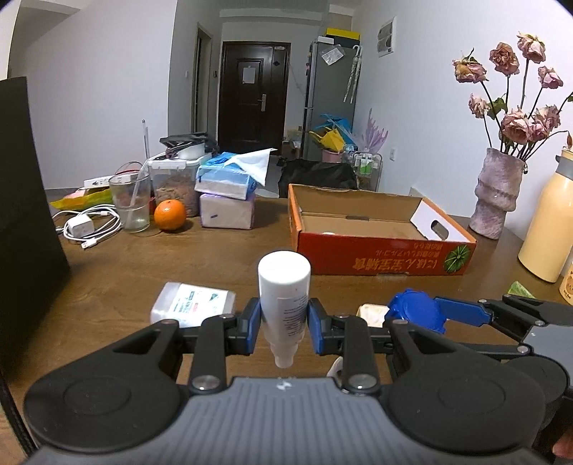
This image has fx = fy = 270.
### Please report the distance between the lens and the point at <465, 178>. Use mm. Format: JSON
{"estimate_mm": 1027}

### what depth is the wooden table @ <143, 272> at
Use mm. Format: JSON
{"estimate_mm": 365}

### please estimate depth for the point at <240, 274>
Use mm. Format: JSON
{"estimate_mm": 387}

